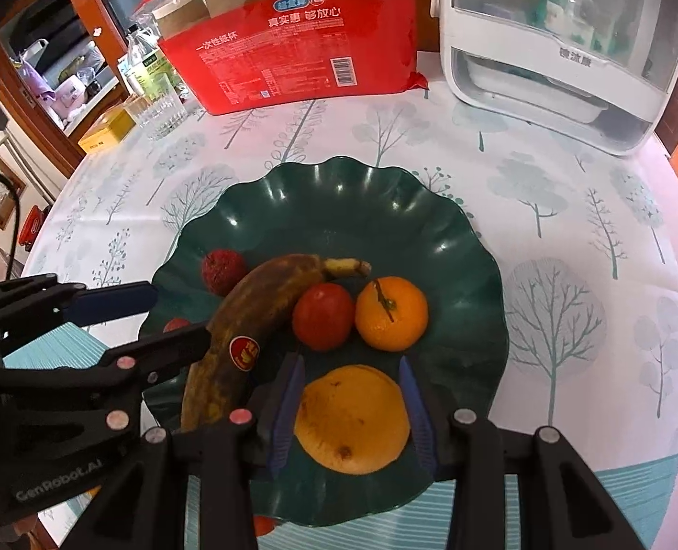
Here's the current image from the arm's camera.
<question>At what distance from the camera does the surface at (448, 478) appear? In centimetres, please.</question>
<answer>5.9 cm.</answer>
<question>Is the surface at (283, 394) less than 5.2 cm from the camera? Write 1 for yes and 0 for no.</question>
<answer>0</answer>
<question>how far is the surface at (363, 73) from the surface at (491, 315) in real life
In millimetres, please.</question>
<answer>273 mm.</answer>
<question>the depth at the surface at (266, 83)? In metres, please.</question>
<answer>0.280 m.</answer>
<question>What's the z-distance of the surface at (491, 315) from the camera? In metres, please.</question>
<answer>0.142 m.</answer>
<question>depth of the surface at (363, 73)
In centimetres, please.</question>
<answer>26.0 cm.</answer>
